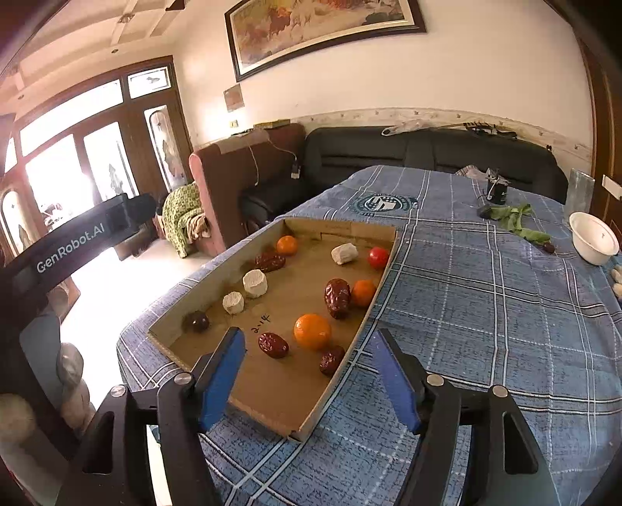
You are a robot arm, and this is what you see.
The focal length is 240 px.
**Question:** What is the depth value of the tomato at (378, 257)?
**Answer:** 30.4 centimeters

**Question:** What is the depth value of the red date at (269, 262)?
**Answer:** 33.9 centimeters

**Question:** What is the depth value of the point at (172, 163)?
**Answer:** 276.7 centimeters

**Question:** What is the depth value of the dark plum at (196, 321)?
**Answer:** 25.7 centimeters

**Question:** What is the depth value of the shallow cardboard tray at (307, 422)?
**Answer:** 14.0 centimeters

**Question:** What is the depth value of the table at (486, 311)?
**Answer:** 22.2 centimeters

